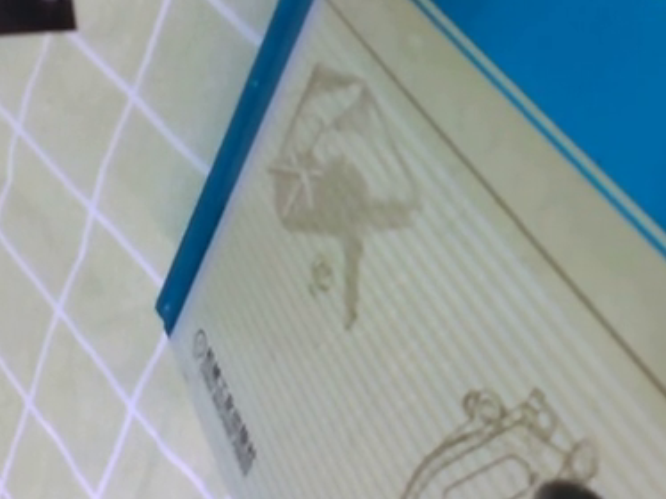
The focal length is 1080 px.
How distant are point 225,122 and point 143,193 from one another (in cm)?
4.2

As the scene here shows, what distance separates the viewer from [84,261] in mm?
343

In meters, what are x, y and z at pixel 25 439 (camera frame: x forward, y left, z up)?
(0.374, 0.105, -0.065)

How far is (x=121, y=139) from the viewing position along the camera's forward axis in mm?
325

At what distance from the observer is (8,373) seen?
0.38 metres

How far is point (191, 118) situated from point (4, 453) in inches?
6.12

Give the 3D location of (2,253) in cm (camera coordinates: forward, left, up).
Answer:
(37.8, 11.3, -0.2)

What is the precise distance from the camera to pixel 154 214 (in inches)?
12.46

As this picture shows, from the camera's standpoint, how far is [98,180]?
1.098 ft

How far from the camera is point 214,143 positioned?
0.971ft

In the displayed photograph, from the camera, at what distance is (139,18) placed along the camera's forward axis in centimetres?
31.6

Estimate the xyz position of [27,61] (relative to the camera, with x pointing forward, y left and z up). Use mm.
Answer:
(358, 99, 61)

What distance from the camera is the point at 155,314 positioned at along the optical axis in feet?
1.05

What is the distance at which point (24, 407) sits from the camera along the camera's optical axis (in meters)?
0.37

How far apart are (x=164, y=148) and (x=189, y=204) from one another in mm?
19
